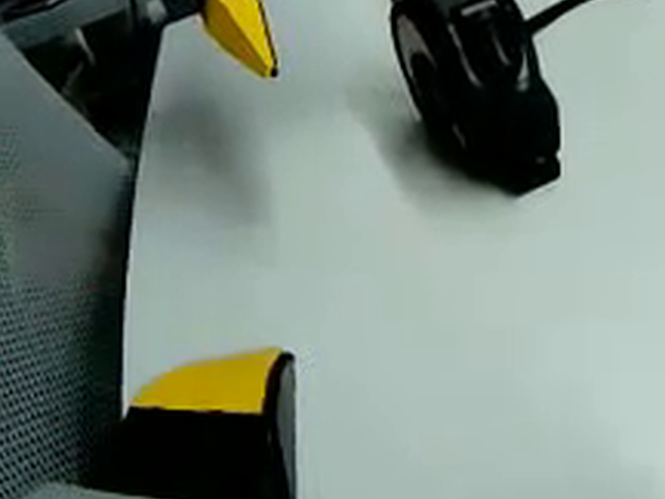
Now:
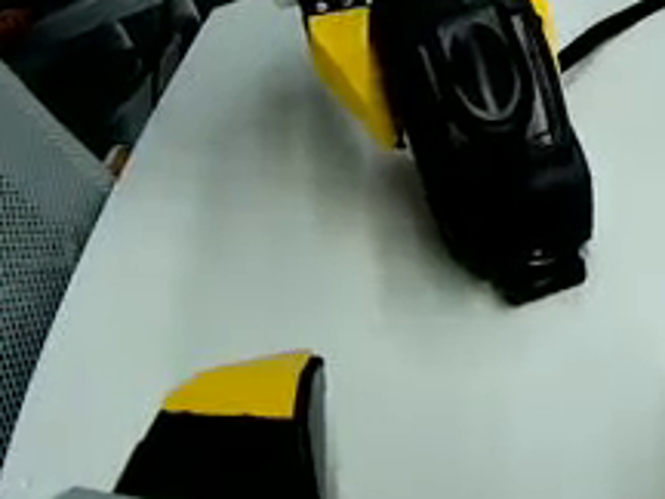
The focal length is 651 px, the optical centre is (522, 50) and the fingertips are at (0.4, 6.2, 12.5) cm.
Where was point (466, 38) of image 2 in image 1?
[486, 16]
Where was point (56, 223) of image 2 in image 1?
[91, 206]
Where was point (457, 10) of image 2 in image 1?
[470, 1]
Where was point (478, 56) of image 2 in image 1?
[493, 32]
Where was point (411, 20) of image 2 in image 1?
[442, 15]
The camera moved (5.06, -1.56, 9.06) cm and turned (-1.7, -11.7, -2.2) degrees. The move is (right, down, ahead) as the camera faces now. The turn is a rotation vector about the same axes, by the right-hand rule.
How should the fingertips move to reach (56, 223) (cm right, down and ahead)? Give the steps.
Match in image 1: (91, 206)
Lens distortion: too large to triangulate
Depth by eye ≈ 24.6 cm
Right of the camera ≈ -22.3 cm
Down from the camera ≈ 8.3 cm
From the fingertips = (right, down, depth) − fingertips = (-22.3, 8.3, 24.6) − (0.4, 6.2, 12.5) = (-22.7, 2.1, 12.1) cm
Between the fingers? no
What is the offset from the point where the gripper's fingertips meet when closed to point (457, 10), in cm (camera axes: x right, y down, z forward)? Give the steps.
Match in image 1: (470, 1)
Lens distortion: small
Without the rotation = (470, 1) rotated by (1.7, 11.7, 2.2) degrees = (606, -18)
Parallax in x = 606 − 457 = 149 px
Pixels from centre = 606 − 522 = 84 px
Depth = (focal length × move right − pixels from centre × move ahead) ÷ parallax = (651 × 5.06 − 84 × 9.06) ÷ 149 = (3294.06 − 761.04) ÷ 149 = 2533.02 ÷ 149 = 17.0 cm
Right of the camera = (x − centre x) × depth ÷ focal length = (457 − 522) × 17.0 ÷ 651 = -1.7 cm
Down from the camera = (y − centre y) × depth ÷ focal length = (10 − 50) × 17.0 ÷ 651 = -1.0 cm
From the fingertips = (right, down, depth) − fingertips = (-1.7, -1.0, 17.0) − (0.4, 6.2, 12.5) = (-2.1, -7.2, 4.5) cm
Between the fingers? no
